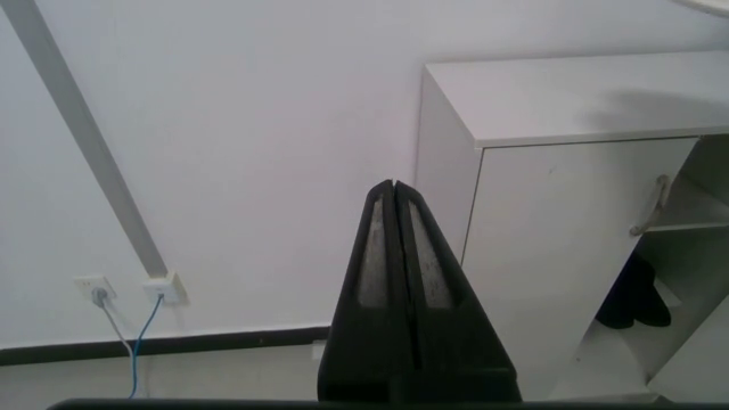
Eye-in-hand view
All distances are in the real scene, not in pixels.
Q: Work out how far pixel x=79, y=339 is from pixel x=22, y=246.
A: ~14.6 inches
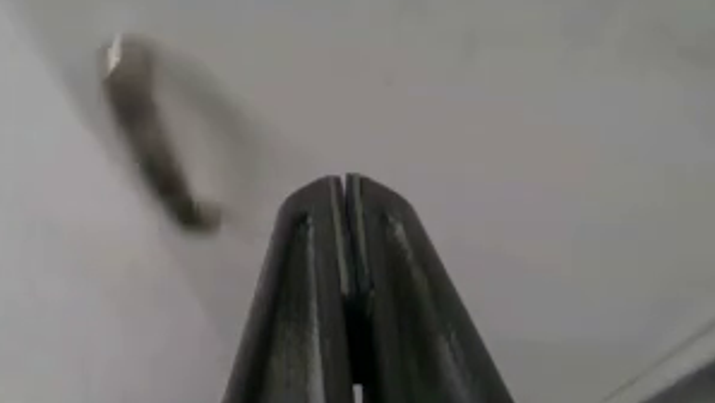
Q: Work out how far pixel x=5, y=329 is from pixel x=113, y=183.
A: ~9.7 inches
